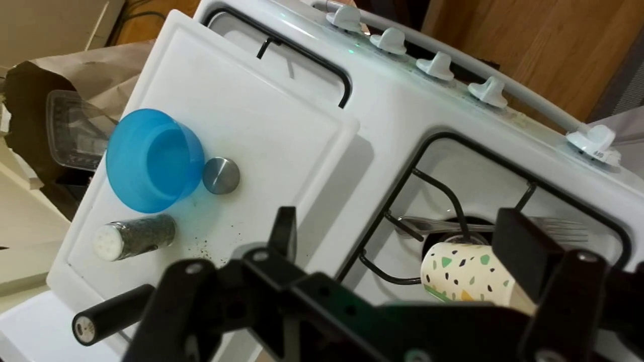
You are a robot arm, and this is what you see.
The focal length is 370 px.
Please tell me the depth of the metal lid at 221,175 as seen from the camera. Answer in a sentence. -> The distance from the camera to the metal lid at 221,175 is 43.7 cm.
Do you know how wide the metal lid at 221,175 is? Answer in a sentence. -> A gripper closing on the metal lid at 221,175 needs an opening of about 4.5 cm.
